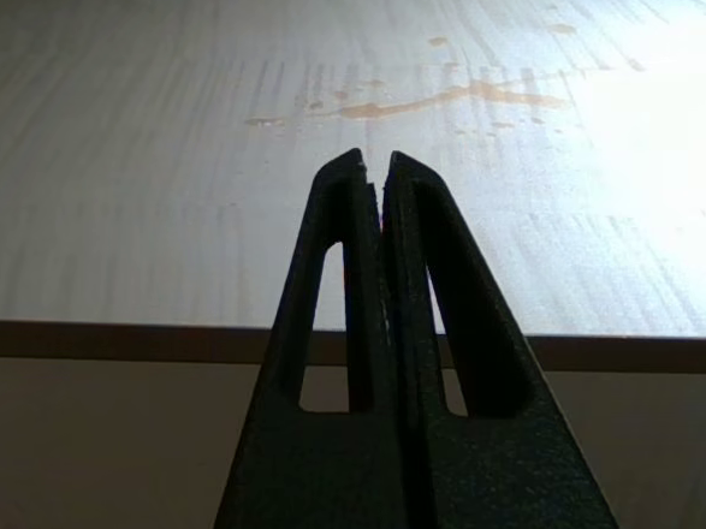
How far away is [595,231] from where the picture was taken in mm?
314

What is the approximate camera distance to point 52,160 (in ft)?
1.073

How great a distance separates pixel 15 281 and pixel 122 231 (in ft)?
0.143

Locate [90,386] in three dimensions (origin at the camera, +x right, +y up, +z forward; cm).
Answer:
(-9.6, -4.4, 28.4)

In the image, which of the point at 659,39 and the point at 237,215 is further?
the point at 659,39

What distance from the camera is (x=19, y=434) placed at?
11.95 inches

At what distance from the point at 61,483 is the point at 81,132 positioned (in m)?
0.151

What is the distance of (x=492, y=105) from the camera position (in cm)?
37.8

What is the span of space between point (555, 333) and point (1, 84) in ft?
0.922

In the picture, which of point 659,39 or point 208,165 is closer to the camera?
point 208,165

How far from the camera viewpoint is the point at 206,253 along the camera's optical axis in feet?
0.959

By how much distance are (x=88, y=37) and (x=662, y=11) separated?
33.5cm

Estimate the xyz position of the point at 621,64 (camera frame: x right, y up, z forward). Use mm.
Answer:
(142, 107, 418)

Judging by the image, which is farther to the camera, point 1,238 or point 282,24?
point 282,24

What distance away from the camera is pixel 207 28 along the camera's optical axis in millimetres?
419

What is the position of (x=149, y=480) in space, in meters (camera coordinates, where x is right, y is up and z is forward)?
(-0.084, -0.089, 0.325)

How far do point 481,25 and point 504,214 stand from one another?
0.170m

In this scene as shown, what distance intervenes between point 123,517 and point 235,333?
130 millimetres

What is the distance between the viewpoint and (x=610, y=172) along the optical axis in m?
0.344

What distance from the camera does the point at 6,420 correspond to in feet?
0.973

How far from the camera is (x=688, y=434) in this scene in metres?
0.310
